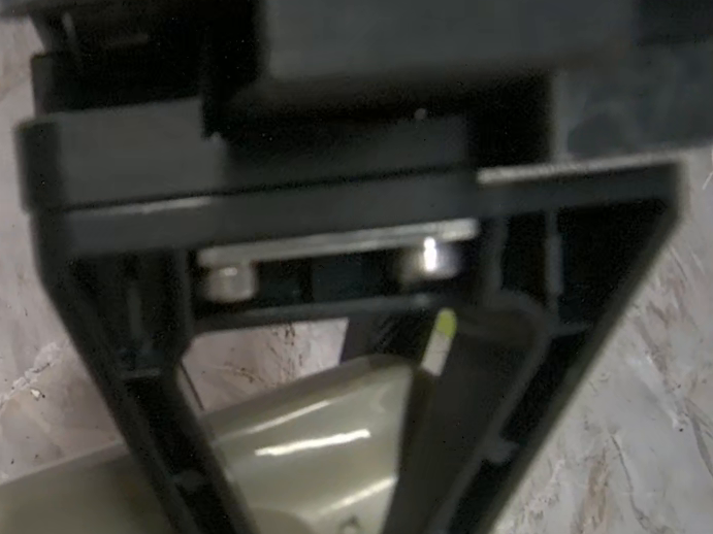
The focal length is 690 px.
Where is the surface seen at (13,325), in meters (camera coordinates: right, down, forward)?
(-0.120, 0.019, 0.227)

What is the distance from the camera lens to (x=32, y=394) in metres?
0.226

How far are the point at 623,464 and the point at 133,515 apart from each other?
0.462 metres

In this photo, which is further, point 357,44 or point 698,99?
point 698,99

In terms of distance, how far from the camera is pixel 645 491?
1.711 ft

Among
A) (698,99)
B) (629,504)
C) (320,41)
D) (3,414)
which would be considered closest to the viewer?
(320,41)

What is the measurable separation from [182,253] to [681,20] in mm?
47

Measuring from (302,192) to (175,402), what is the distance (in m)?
0.026

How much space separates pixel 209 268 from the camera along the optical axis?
74 mm

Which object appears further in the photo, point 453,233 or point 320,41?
point 453,233

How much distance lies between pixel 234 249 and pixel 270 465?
0.040 metres

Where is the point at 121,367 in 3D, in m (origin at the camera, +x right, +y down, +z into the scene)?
(-0.025, 0.010, 0.073)

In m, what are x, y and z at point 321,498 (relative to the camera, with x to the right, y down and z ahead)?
(-0.005, 0.031, 0.101)

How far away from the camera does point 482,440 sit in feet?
0.295

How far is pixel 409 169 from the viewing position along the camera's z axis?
0.076 m

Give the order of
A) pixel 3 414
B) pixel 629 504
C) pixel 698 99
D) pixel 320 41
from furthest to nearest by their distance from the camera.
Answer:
pixel 629 504, pixel 3 414, pixel 698 99, pixel 320 41

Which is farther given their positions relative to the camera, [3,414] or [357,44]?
[3,414]

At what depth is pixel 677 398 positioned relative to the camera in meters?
0.584

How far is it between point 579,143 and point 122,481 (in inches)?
2.69

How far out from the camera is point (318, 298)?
83 millimetres

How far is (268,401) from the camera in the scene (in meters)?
0.106

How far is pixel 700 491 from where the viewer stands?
1.884 ft
